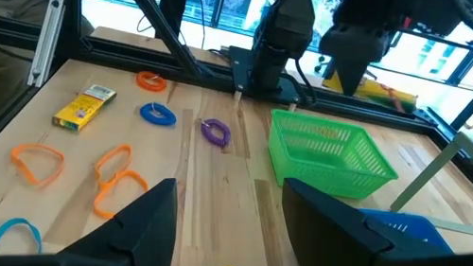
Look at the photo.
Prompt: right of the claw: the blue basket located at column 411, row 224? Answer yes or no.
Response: Yes.

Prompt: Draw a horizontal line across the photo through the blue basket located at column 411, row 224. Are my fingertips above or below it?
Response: Above.

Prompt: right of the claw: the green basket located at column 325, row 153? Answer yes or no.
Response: Yes.

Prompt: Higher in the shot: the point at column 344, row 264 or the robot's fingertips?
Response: The robot's fingertips.

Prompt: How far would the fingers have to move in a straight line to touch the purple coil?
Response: 0.337m.

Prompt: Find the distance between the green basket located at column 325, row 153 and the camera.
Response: 0.480m.

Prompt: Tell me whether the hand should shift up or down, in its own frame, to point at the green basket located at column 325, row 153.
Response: Down.

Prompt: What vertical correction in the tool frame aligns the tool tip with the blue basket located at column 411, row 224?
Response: Down: 0.149m.

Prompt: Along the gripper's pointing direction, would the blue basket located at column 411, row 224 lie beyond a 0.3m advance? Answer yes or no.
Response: No.

